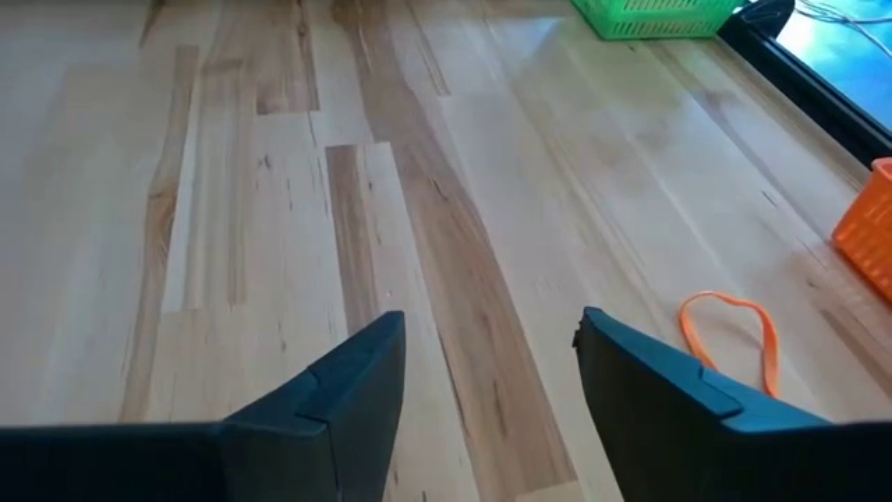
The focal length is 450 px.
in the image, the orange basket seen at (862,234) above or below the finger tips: Above.
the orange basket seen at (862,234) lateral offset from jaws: Right by 23.8 cm.
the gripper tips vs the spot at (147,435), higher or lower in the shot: Higher.
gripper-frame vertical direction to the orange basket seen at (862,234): Down.
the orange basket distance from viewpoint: 27.4 cm.
